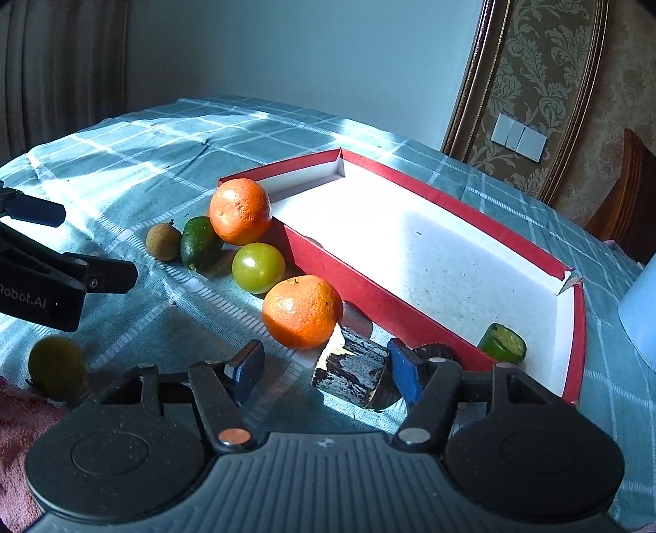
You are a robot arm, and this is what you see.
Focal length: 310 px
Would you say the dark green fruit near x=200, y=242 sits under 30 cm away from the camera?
Yes
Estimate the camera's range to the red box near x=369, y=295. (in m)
0.185 m
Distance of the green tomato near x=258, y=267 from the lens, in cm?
18.4 cm
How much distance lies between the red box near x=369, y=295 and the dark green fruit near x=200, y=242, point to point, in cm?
11.7 cm
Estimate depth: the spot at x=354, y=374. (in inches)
5.0 in
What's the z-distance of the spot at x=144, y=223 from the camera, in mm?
235 mm
